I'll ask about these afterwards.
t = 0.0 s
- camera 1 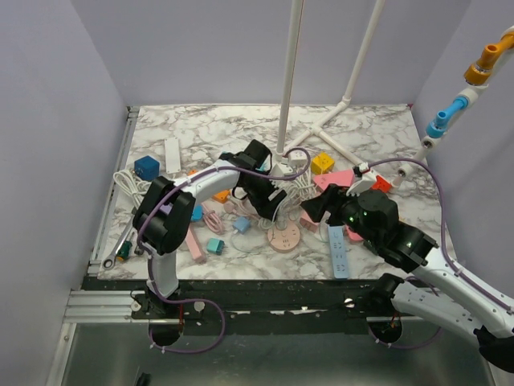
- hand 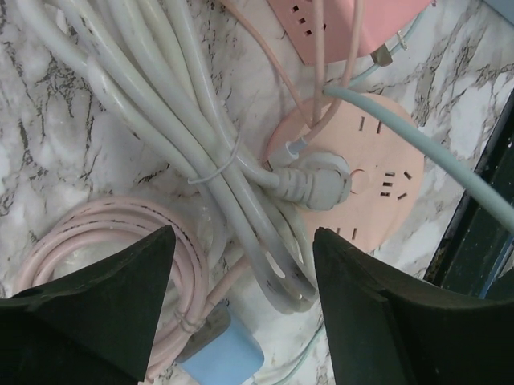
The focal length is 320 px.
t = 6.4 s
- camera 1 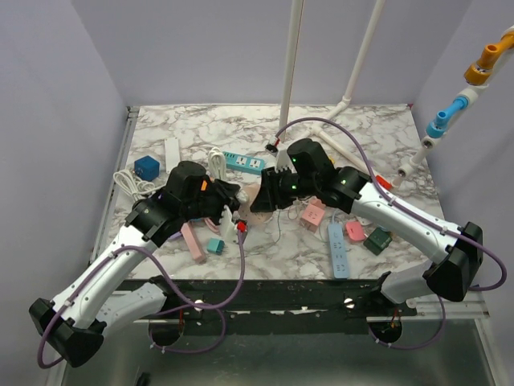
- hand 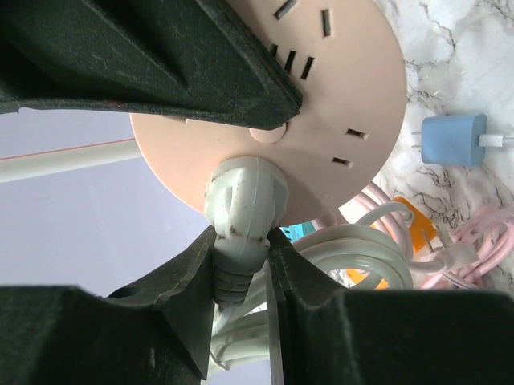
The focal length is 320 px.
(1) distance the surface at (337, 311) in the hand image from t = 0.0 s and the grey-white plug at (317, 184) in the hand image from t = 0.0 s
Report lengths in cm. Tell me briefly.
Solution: Best guess: 5.6 centimeters.
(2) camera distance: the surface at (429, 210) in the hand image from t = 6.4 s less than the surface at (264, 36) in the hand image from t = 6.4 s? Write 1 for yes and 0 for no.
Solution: 0
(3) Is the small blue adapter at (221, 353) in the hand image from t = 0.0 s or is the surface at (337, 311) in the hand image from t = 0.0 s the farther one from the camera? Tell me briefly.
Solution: The small blue adapter at (221, 353) in the hand image from t = 0.0 s is further.
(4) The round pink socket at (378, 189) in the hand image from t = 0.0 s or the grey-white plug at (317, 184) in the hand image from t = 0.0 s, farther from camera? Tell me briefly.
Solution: The round pink socket is farther.
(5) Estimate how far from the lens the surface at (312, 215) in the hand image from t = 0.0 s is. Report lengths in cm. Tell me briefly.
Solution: It's roughly 18.3 centimeters from the lens.
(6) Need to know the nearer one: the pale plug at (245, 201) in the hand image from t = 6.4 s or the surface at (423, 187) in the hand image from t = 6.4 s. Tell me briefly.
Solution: It's the pale plug at (245, 201) in the hand image from t = 6.4 s.
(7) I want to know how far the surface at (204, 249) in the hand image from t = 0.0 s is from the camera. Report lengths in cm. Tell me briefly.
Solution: The depth is 19.5 centimeters.
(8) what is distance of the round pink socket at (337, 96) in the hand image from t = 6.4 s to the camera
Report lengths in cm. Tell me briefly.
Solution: Roughly 10.8 centimeters.
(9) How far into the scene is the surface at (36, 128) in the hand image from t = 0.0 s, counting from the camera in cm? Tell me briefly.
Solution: 14.8 centimeters or so.
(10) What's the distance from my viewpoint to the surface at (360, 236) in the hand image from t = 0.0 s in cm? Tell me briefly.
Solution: That's 19.8 centimeters.
